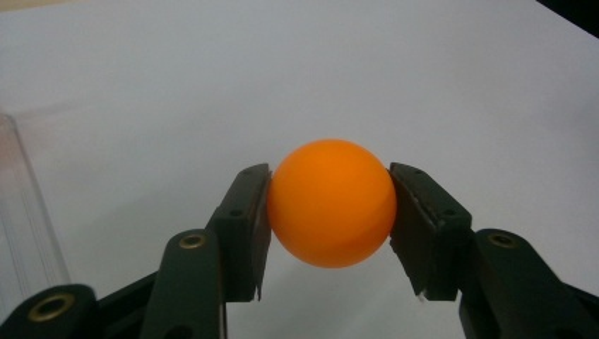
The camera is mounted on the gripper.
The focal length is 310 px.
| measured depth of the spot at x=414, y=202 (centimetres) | 8 |
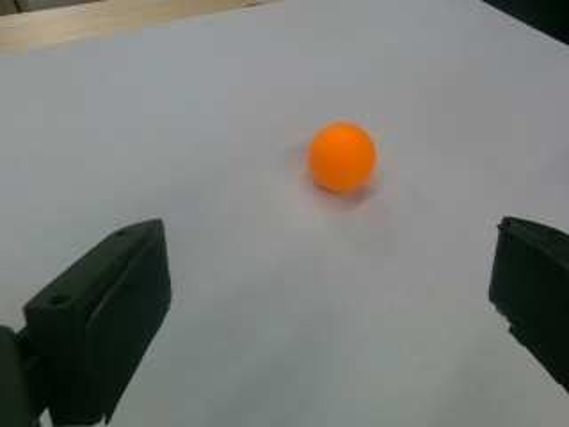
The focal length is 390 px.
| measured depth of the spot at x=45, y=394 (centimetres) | 6 |
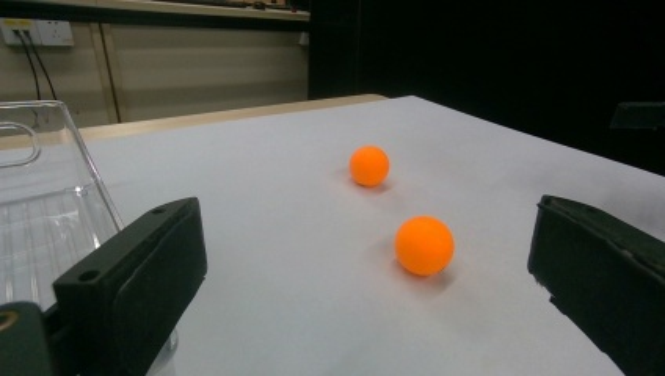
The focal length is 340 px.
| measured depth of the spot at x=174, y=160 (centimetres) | 34 |
